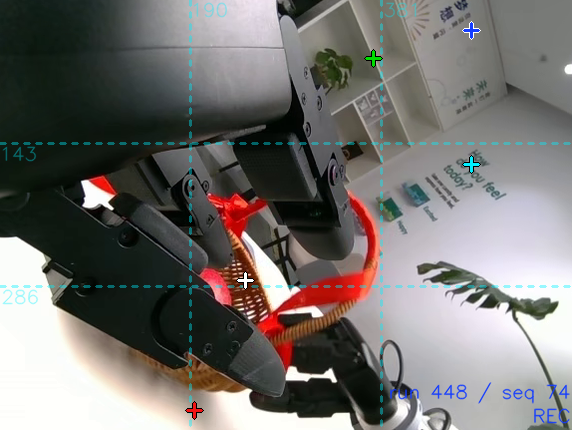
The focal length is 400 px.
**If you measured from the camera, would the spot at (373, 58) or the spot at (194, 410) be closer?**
the spot at (194, 410)

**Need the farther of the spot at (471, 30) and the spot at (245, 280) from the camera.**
the spot at (471, 30)

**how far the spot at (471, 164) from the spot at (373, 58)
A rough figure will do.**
4 ft

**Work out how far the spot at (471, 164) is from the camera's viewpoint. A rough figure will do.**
12 ft

